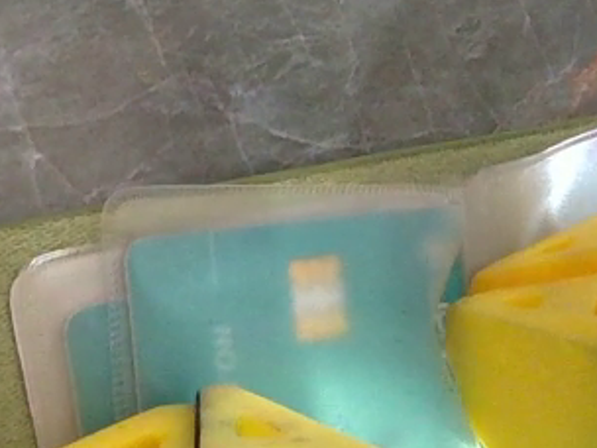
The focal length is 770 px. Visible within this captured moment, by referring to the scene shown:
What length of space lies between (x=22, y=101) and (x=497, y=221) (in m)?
0.079

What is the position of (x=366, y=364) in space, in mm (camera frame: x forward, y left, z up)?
(114, -9, -20)

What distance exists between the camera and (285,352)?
10.8 cm

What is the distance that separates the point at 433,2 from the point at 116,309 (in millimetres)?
77

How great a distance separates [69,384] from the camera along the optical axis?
94 millimetres

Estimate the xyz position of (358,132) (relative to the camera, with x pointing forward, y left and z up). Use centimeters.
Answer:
(12.3, -0.9, 1.5)

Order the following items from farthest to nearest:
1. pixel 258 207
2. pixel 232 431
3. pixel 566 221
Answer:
pixel 566 221
pixel 258 207
pixel 232 431

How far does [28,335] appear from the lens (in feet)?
0.300

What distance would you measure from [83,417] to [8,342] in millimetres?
13

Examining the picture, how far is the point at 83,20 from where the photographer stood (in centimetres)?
9.8

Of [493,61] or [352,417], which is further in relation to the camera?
[493,61]

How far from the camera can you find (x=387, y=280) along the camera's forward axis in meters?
0.118

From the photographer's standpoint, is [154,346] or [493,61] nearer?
[154,346]

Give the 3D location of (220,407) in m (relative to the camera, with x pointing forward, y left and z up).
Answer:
(0.086, 0.009, -0.020)

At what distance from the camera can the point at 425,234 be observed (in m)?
0.122

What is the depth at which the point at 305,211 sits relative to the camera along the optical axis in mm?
112

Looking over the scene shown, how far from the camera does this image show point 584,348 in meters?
0.088

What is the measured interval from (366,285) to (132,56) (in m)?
0.047

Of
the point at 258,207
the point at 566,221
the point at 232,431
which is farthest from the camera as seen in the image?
the point at 566,221

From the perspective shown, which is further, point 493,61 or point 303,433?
point 493,61

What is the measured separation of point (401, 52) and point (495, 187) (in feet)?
0.090

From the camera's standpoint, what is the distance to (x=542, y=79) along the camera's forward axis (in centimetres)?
14.9

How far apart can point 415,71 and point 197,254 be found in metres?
0.052
